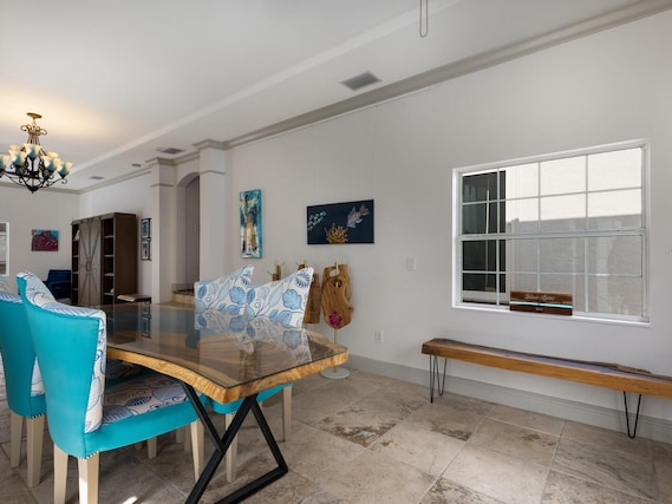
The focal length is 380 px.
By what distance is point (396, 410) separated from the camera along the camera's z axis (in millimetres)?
2871

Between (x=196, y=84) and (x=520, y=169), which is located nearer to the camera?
(x=520, y=169)

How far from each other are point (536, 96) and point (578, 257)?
1248 mm

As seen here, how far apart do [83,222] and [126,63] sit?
5846mm

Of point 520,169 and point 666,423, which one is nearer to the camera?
point 666,423

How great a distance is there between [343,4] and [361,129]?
1.40 meters

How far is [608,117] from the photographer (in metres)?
2.56

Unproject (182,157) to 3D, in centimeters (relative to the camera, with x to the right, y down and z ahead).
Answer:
(-247, -151, 603)

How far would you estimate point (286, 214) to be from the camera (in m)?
4.57

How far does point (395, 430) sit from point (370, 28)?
2850mm

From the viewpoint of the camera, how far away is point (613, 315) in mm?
2653

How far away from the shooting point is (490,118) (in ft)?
9.99

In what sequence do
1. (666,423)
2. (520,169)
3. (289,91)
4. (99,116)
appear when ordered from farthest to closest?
(99,116), (289,91), (520,169), (666,423)

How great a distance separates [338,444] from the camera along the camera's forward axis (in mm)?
2340

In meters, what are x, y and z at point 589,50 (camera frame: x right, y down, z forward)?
(1.75, -1.39, 2.62)

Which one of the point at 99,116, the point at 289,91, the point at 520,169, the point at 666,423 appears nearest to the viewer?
the point at 666,423

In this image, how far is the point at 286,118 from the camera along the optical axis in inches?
172

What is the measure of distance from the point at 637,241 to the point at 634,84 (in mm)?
1033

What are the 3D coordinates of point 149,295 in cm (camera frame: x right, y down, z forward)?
(-333, 78, 670)

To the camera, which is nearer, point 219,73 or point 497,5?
point 497,5

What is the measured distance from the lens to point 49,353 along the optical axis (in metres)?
1.48

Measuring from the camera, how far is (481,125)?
10.1 feet

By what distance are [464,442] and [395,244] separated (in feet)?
5.78
